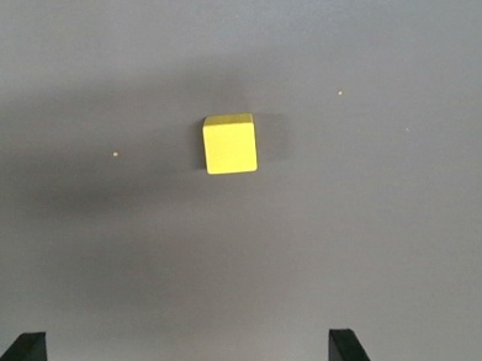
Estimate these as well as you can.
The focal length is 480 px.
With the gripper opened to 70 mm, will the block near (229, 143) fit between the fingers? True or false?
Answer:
true
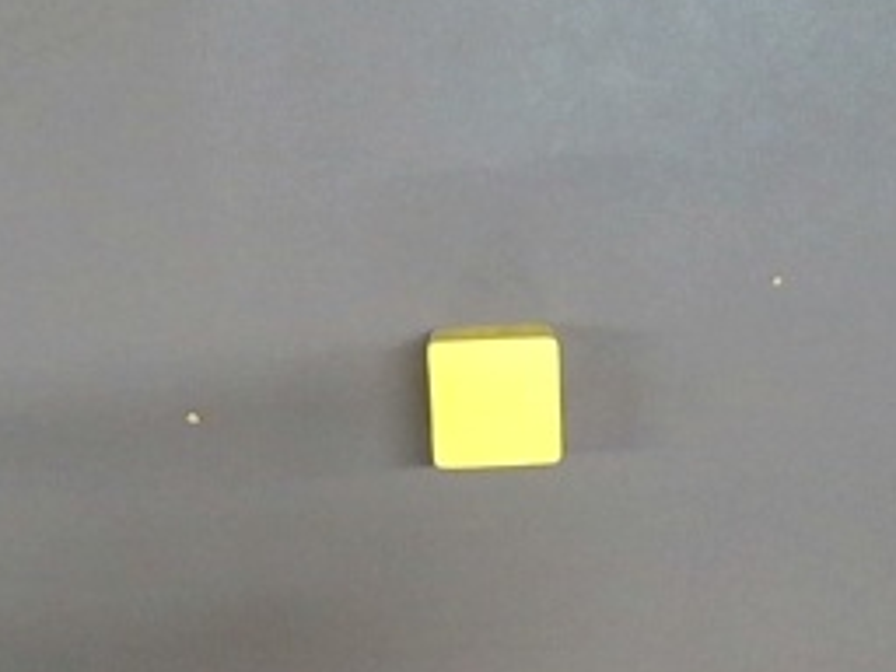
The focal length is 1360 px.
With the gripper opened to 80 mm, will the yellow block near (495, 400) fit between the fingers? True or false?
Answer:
true
